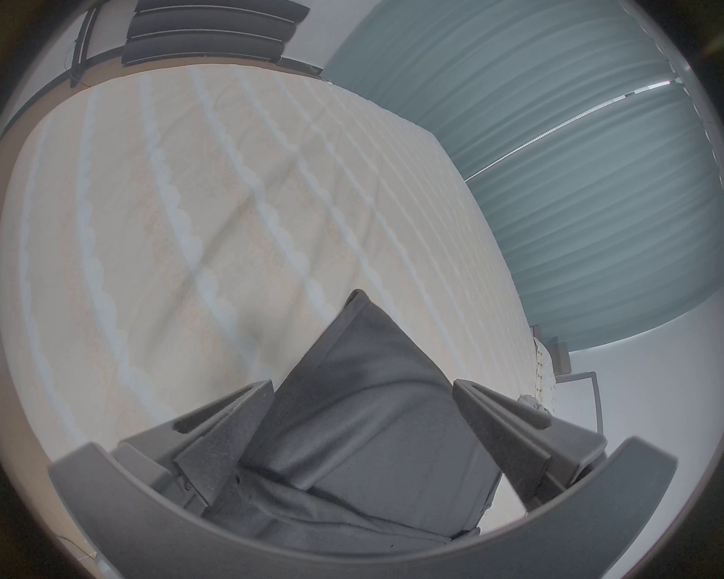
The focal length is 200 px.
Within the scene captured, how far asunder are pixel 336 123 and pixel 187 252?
1.128 feet

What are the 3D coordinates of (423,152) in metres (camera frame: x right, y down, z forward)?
(0.217, -0.474, 0.579)

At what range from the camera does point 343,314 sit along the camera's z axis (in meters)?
0.187

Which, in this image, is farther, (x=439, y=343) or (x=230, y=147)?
(x=439, y=343)

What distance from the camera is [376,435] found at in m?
0.166

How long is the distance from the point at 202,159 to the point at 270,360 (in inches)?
7.93

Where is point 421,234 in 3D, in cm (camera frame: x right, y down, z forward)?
(11.2, -10.0, 34.6)

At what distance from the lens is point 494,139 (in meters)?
0.905

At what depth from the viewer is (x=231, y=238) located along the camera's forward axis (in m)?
0.142

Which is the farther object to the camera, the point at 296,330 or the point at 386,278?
the point at 386,278

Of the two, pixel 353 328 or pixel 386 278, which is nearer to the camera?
pixel 353 328

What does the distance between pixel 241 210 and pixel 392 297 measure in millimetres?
191

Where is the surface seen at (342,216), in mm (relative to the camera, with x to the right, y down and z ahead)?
(-22, -88, 230)

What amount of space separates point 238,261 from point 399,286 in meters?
0.193

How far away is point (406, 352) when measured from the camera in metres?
0.223

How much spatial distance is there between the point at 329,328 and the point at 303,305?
0.102 ft

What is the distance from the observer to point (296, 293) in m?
0.168

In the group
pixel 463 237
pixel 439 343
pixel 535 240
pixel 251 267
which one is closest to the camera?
pixel 251 267

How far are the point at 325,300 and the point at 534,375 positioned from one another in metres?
1.317

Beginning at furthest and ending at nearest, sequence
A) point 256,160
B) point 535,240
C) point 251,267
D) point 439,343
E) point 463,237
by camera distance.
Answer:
point 535,240
point 463,237
point 439,343
point 256,160
point 251,267

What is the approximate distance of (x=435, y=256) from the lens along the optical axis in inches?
13.88

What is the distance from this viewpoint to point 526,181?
3.023 ft

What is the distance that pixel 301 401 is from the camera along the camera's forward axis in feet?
0.444
